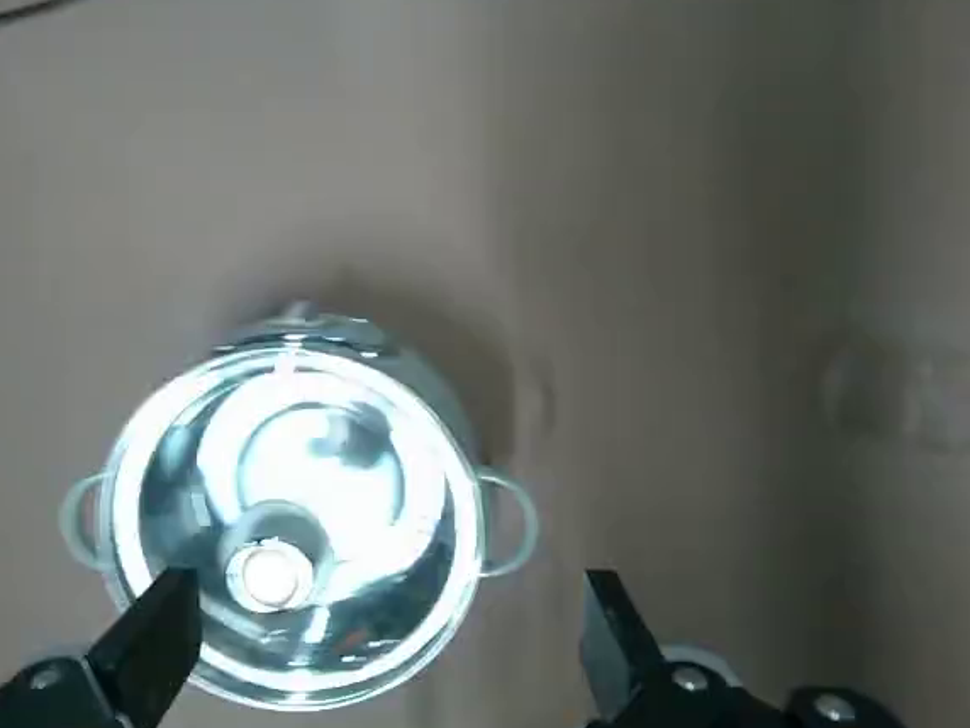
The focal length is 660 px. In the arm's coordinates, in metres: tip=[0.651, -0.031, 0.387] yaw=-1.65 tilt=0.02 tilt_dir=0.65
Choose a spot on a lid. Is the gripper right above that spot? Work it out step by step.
Lid: at (282, 470)
Spot straight below the gripper: (433, 384)
Gap right in the picture ≈ -0.113 m
Gap up in the picture ≈ -0.064 m
Picture right, in the arm's axes = (cos(yaw), sin(yaw)) = (cos(-1.65), sin(-1.65)) = (-0.079, -0.997)
Picture up, in the arm's axes = (-sin(yaw), cos(yaw)) = (0.997, -0.079)
Move = gap right × picture right + gap up × picture up = -0.113 × (-0.079, -0.997) + (-0.064) × (0.997, -0.079) = (-0.055, 0.118) m
New position = tip + move = (0.651, -0.031) + (-0.055, 0.118) = (0.596, 0.087) m
Length of the move = √((-0.055)² + 0.118²) = 0.130 m
Lined up (within 0.02 m)? 0.130 ≥ 0.02, so no
